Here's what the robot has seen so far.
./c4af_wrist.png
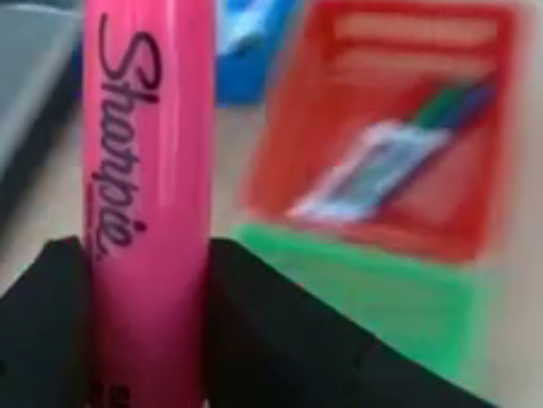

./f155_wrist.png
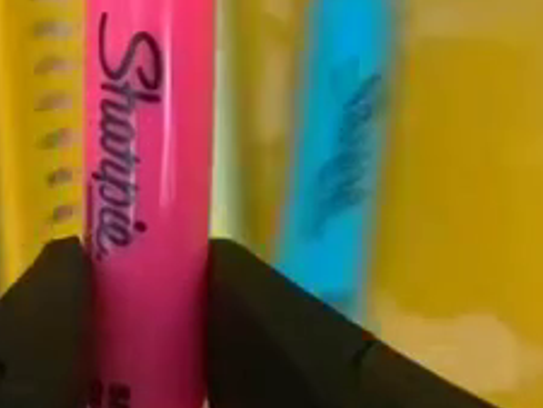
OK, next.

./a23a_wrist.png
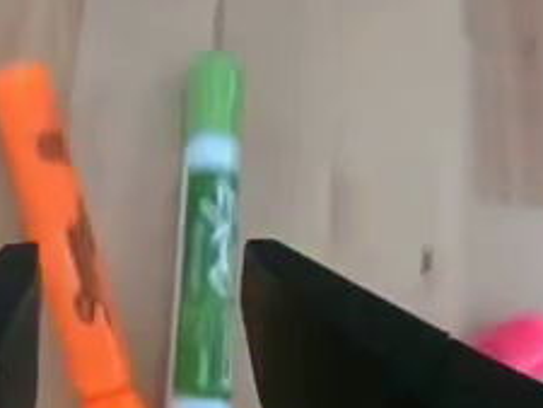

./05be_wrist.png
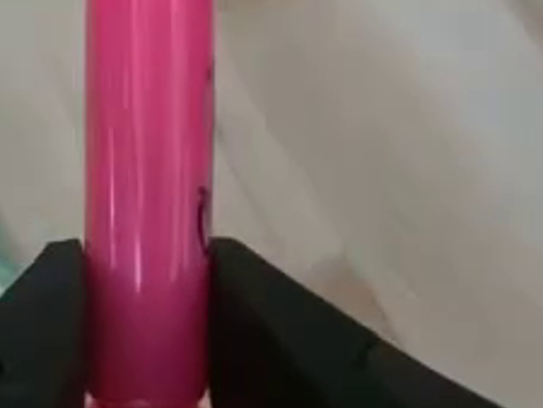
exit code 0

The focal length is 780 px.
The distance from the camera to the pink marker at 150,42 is 9 centimetres.
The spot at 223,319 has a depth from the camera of 9 centimetres.
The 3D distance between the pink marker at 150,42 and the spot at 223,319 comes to 3 centimetres.
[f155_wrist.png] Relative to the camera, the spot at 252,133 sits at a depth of 17 centimetres.
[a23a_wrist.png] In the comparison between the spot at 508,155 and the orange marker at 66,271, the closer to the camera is the orange marker at 66,271.
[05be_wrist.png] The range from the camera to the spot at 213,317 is 9 centimetres.
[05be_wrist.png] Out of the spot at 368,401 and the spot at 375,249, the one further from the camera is the spot at 375,249.
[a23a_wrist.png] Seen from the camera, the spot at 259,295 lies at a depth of 10 centimetres.
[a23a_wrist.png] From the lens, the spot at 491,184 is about 29 centimetres away.
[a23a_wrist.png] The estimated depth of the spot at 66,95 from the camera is 23 centimetres.
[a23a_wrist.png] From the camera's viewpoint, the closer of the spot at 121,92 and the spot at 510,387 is the spot at 510,387.
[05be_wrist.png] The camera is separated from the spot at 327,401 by 7 centimetres.
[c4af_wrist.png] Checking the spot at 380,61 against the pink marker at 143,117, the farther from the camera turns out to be the spot at 380,61.
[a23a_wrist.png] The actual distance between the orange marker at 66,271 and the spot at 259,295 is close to 12 centimetres.
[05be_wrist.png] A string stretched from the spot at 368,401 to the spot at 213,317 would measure 3 centimetres.
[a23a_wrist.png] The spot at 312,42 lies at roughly 27 centimetres from the camera.
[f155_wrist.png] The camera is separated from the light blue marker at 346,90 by 15 centimetres.
